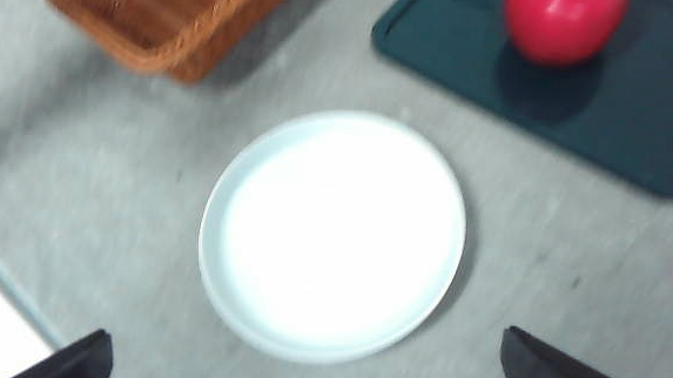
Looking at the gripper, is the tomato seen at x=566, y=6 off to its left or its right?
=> right
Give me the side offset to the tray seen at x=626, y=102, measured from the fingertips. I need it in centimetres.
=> 22.1 centimetres to the right
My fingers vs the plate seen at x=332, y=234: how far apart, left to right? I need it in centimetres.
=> 1.9 centimetres to the right
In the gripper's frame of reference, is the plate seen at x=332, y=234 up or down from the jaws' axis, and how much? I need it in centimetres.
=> 7.6 centimetres down
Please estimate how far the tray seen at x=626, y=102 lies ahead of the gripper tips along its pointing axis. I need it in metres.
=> 0.267 metres
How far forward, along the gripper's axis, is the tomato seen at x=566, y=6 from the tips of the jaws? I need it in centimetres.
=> 26.5 centimetres
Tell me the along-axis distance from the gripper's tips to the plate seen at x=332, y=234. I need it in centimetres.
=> 24.4 centimetres
